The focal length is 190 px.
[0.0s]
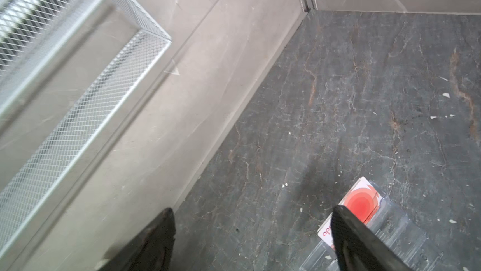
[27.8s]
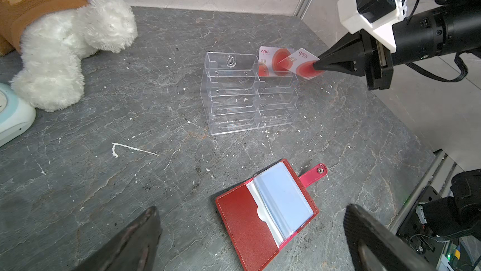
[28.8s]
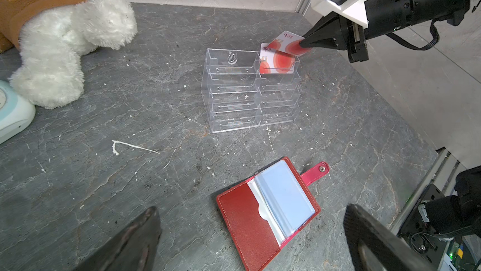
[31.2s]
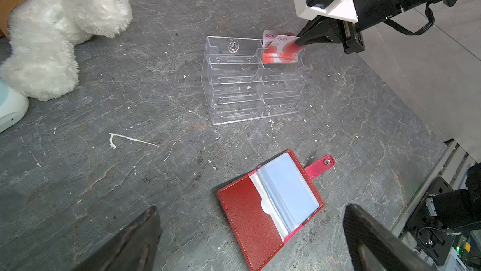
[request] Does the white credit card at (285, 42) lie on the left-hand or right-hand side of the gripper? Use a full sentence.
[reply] The white credit card at (285, 42) is positioned to the gripper's right.
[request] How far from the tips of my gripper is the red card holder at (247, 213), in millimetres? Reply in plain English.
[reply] Distance from the fingertips to the red card holder at (247, 213): 192 millimetres.
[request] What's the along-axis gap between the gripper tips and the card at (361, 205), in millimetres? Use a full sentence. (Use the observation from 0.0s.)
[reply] The forward distance from the fingertips along the gripper's axis to the card at (361, 205) is 102 millimetres.
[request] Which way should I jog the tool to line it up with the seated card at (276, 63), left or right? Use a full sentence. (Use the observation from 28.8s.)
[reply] To reach the seated card at (276, 63), the hand has to go right.
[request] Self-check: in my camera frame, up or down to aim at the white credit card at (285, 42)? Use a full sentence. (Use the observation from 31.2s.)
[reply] To point straight at the white credit card at (285, 42), the robot's hand shifts in its camera picture up.
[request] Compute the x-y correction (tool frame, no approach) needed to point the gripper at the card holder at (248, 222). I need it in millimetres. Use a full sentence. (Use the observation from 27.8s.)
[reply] Centering the claw on the card holder at (248, 222) means moving it 7 millimetres to the left and 173 millimetres down.
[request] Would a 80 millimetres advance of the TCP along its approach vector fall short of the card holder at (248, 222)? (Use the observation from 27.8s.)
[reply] Yes.
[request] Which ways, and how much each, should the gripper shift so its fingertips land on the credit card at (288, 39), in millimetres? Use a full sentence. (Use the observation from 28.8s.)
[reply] I can touch the credit card at (288, 39) with my fingertips by moving 65 millimetres to the right, 45 millimetres up and 286 millimetres forward.
